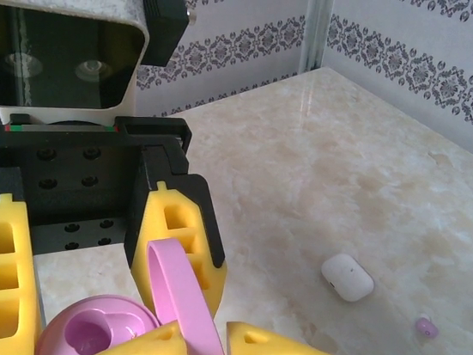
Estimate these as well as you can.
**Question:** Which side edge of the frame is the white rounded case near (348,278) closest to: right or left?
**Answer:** right

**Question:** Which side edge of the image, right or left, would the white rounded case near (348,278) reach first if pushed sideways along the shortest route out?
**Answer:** right

